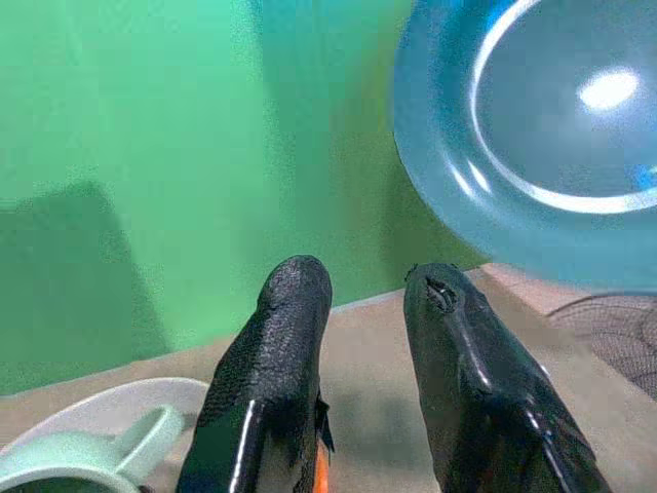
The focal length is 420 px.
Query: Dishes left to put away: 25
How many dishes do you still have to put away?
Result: 25 dishes
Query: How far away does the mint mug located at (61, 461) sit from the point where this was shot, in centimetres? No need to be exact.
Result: 19 cm
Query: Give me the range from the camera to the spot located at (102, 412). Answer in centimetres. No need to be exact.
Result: 28 cm
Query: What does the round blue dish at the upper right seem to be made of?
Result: It seems to be made of smooth, shiny plastic or glazed ceramic.
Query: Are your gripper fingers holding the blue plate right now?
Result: No, they aren't
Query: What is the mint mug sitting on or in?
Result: A white dish
